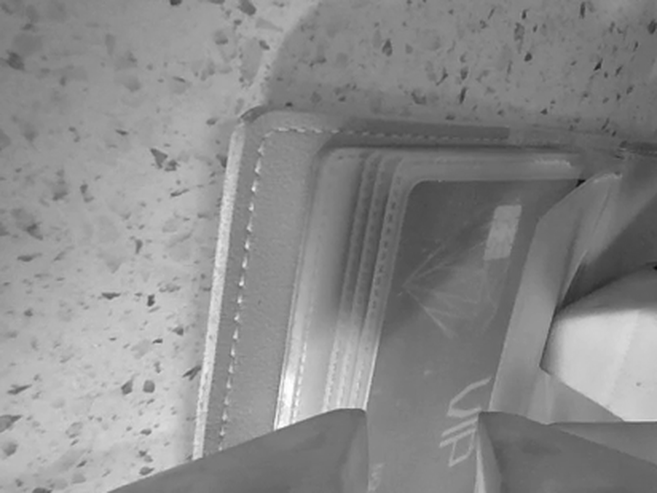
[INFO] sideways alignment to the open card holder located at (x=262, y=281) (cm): left: 2.5
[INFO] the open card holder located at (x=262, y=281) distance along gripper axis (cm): 1.3
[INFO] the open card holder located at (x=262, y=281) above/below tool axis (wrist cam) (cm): up: 2.1
